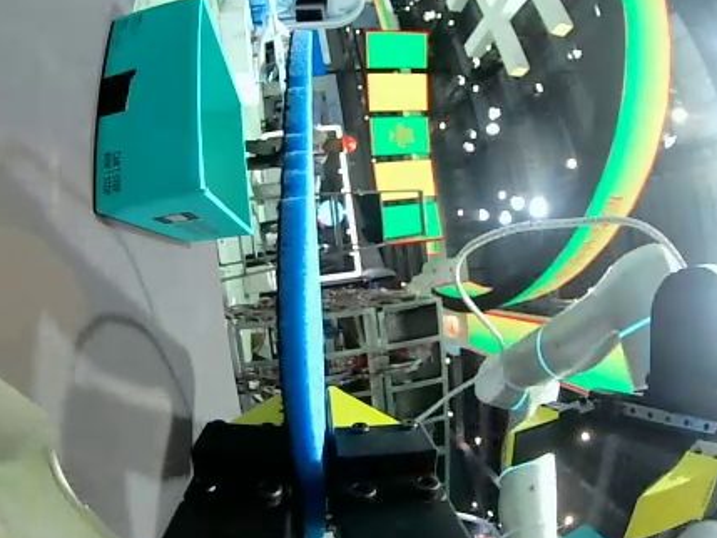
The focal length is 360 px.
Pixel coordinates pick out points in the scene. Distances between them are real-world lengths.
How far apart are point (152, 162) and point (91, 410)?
27.5 centimetres

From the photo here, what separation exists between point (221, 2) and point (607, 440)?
8.557 metres

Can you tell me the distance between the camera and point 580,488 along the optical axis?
3.925 m

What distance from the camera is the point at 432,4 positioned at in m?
5.749

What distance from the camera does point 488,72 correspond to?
524.6cm

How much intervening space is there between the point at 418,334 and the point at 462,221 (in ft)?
15.765

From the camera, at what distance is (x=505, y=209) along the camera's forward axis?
18.363 ft

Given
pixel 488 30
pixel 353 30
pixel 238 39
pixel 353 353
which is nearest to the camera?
pixel 353 353

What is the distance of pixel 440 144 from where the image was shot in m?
6.843

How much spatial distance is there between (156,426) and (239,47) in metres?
5.333

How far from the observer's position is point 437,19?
5868 mm

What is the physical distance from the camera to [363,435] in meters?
0.084

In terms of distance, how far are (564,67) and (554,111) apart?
68.8 cm

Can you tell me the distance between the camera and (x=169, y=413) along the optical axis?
45.2cm

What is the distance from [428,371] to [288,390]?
2542 millimetres

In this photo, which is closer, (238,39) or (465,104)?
(238,39)

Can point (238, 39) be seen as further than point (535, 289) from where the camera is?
No

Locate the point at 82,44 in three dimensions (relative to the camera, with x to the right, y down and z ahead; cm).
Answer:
(-32.0, -26.7, 25.6)

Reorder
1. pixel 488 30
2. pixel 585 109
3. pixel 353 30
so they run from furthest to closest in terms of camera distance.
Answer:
1. pixel 353 30
2. pixel 488 30
3. pixel 585 109

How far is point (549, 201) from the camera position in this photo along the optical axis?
4.635 m

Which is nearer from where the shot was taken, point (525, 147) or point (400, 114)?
point (525, 147)

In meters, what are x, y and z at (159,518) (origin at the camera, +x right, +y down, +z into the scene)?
(-0.249, 0.329, 0.320)

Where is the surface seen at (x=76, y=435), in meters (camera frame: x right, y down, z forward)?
(-0.257, 0.158, 0.222)
